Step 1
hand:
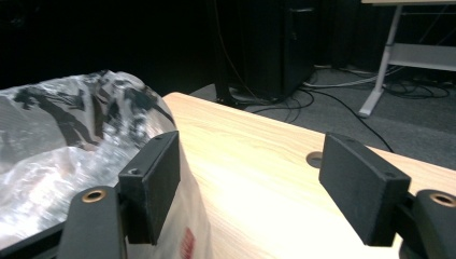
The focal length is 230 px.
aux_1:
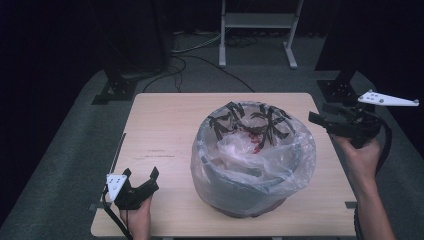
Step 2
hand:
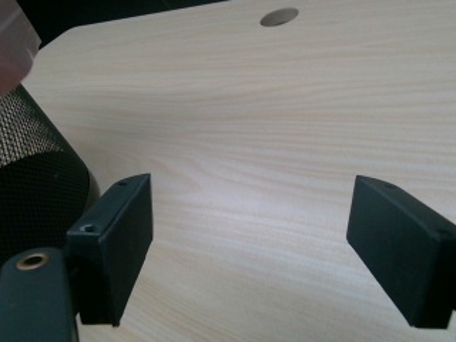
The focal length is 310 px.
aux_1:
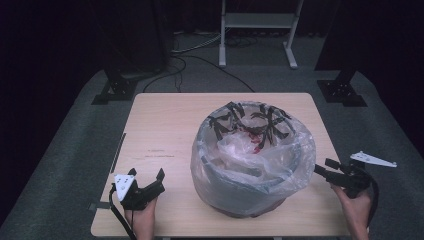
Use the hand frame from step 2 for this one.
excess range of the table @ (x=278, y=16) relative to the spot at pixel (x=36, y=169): 171 millimetres
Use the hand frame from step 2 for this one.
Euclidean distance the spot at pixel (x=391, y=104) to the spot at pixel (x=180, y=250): 185 millimetres
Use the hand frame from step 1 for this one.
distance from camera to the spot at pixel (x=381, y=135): 1461 millimetres
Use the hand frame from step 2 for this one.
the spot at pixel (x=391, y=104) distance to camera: 231 millimetres
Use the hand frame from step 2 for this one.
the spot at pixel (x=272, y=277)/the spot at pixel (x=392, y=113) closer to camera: the spot at pixel (x=272, y=277)
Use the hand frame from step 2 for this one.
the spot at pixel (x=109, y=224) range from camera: 70 millimetres
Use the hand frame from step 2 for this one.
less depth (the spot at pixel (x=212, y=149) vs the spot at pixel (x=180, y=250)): the spot at pixel (x=180, y=250)
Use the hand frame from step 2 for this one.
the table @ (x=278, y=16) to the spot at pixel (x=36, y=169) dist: 329 millimetres
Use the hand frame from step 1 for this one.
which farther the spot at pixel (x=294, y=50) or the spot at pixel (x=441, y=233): the spot at pixel (x=294, y=50)
